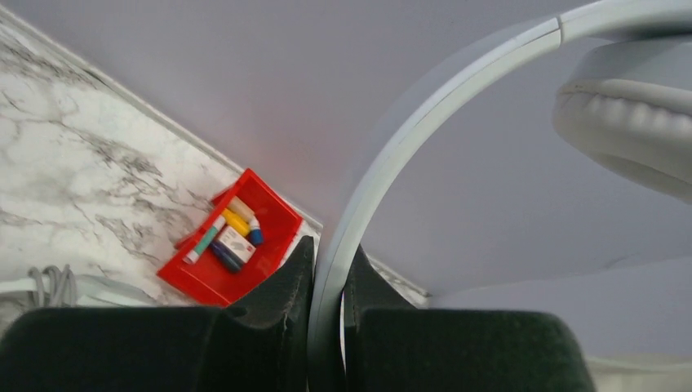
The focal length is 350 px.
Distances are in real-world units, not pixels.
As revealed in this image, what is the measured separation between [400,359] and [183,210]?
1.748ft

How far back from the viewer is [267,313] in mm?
72

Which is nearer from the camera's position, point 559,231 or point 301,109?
point 301,109

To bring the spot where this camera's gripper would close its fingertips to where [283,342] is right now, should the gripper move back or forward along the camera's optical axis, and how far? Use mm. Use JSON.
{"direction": "back", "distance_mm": 90}

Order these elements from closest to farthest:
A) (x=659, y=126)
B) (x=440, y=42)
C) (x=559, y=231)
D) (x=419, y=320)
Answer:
(x=419, y=320) < (x=659, y=126) < (x=440, y=42) < (x=559, y=231)

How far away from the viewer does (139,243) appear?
451 mm

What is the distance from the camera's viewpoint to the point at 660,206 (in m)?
0.513

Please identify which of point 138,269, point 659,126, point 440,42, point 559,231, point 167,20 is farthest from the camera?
point 559,231

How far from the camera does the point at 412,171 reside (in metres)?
0.546

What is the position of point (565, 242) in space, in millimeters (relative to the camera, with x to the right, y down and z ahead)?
(390, 77, 633)

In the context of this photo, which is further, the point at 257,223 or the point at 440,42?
the point at 257,223

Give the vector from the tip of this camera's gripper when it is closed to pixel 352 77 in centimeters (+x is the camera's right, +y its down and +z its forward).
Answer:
(1.2, -16.7, 27.8)

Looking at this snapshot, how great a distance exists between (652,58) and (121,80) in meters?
0.584

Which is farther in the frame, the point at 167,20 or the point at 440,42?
the point at 167,20

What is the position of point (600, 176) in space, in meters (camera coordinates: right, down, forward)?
(0.349, -0.033, 0.487)

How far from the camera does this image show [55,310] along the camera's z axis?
3.4 centimetres

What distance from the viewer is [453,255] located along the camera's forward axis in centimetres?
73.1

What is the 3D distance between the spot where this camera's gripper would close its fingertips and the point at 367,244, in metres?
0.611

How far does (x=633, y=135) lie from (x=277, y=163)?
0.529 meters

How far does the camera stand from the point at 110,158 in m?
0.457

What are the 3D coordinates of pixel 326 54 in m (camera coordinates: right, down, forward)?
(-0.027, -0.169, 0.408)

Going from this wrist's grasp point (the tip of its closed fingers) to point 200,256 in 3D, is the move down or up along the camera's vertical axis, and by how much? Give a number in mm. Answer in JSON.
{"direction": "down", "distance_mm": 61}

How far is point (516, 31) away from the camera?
0.086m

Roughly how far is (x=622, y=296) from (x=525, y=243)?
0.641 feet

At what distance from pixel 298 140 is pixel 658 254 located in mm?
656

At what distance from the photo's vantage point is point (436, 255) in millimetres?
741

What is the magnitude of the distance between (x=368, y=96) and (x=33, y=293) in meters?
0.415
